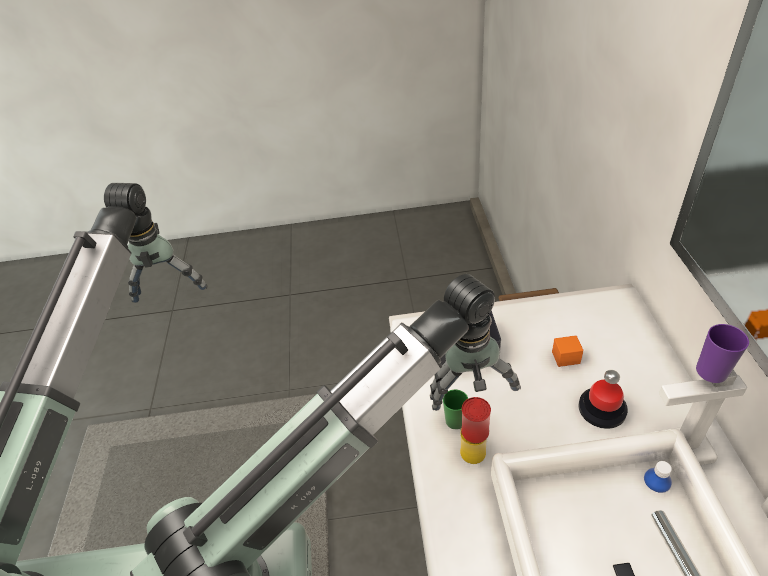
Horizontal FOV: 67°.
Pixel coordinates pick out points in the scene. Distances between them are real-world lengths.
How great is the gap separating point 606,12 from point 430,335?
111.3cm

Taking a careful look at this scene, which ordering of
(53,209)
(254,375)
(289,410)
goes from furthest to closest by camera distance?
(53,209), (254,375), (289,410)

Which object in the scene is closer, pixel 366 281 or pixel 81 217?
pixel 366 281

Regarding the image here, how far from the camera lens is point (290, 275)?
10.069ft

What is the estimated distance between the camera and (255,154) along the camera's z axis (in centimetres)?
306.9

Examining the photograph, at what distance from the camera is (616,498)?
3.532 feet

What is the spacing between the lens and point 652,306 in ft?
4.748

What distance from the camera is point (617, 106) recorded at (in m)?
1.491

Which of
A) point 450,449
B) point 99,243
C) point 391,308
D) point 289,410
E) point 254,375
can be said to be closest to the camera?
point 99,243

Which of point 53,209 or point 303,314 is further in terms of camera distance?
point 53,209

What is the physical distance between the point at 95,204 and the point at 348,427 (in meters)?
2.887

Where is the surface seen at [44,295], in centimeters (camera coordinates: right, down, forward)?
(-181.4, 4.0, 311.8)

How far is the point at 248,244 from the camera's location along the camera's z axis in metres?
3.289

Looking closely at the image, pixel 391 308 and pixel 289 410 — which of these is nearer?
pixel 289 410

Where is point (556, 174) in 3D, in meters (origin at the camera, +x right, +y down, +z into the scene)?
(0.596, -0.392, 2.017)

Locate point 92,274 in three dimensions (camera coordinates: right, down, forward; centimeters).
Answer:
(-50.8, -2.4, 101.8)

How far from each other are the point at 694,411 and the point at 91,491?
2.118m

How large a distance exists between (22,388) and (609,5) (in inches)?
60.06

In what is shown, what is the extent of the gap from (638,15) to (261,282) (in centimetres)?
219.0

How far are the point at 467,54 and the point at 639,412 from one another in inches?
82.81

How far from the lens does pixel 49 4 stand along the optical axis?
248.5 centimetres

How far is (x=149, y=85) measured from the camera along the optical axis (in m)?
2.764

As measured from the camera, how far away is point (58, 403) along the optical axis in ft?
3.068
